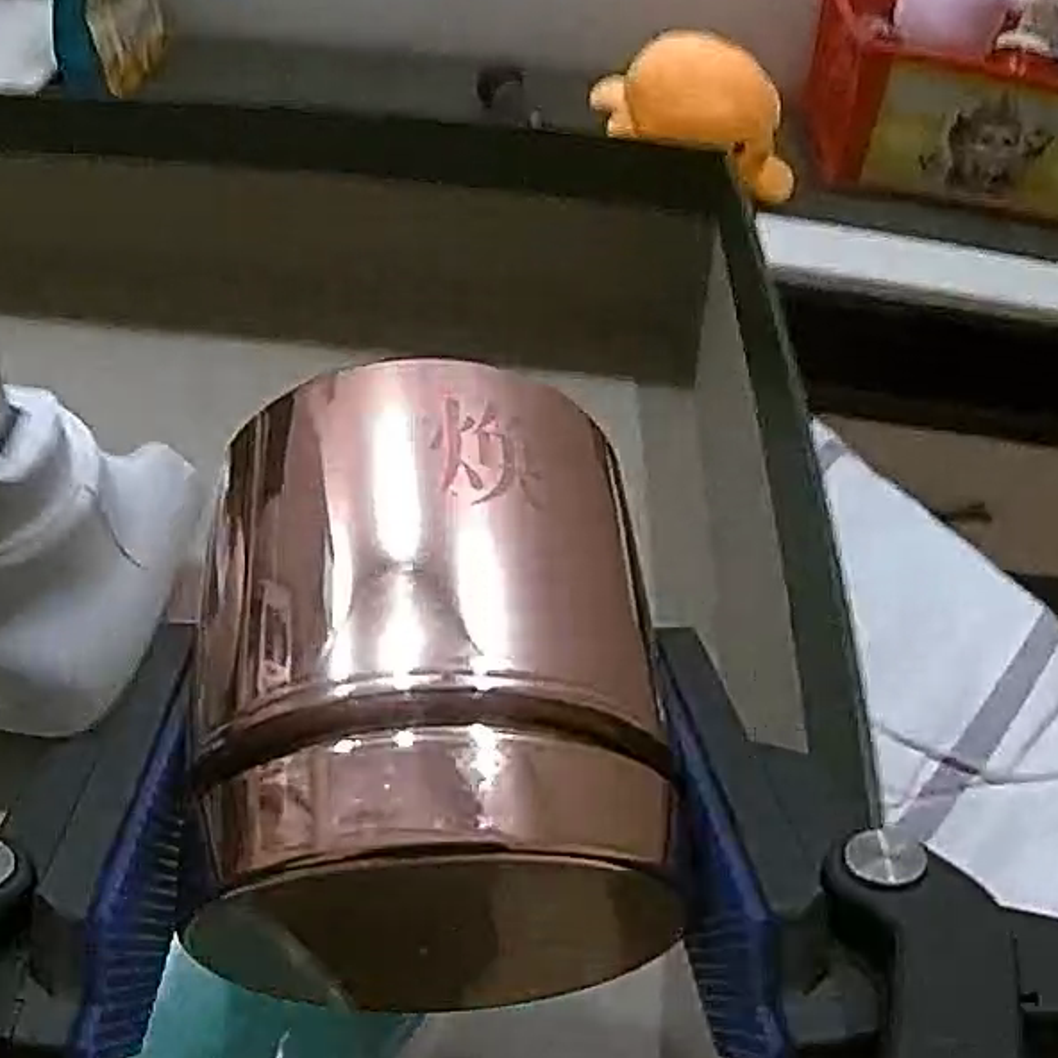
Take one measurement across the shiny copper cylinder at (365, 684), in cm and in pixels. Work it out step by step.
True span ~ 4.1 cm
Edge pixels: (195, 684), (654, 684)
Apparent span = 654 - 195 = 459 px
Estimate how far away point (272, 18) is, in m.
1.21
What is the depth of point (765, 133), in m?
0.93
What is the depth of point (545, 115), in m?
1.04
